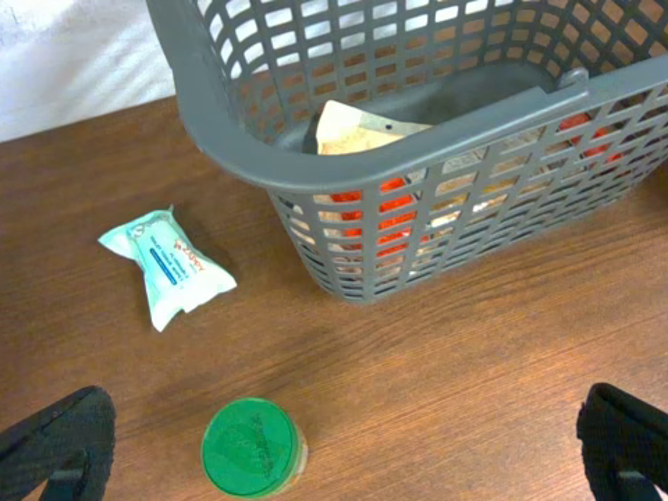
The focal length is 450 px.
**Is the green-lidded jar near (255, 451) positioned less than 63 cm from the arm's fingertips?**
Yep

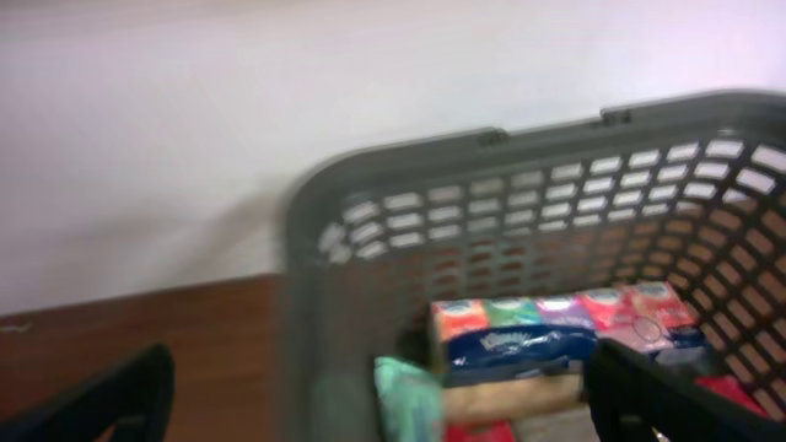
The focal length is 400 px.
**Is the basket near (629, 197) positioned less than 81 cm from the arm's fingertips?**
Yep

